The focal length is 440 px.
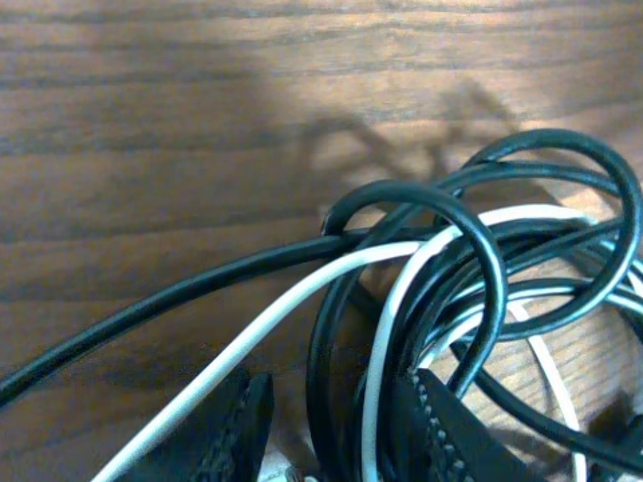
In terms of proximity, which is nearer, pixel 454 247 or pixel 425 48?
pixel 454 247

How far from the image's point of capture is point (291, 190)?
10.7cm

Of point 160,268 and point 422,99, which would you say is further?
point 422,99

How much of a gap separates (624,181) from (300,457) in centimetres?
10.3

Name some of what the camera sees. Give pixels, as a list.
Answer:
- black cable (543, 145)
- white cable (300, 287)

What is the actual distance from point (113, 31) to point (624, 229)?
0.415 feet

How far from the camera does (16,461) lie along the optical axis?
8.5cm

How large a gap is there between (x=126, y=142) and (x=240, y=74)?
3.1 cm

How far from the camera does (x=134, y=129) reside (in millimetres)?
96

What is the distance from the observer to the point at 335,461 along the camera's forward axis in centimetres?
9.8

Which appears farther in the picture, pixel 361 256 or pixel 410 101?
pixel 410 101

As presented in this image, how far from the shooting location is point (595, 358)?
137 millimetres

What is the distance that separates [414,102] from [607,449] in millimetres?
100

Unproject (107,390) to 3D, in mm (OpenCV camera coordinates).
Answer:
(-44, 31, 91)

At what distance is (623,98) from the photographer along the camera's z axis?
151 millimetres

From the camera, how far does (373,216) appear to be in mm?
113

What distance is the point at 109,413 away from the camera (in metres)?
0.090

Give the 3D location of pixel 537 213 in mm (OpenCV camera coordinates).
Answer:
(57, -7, 112)
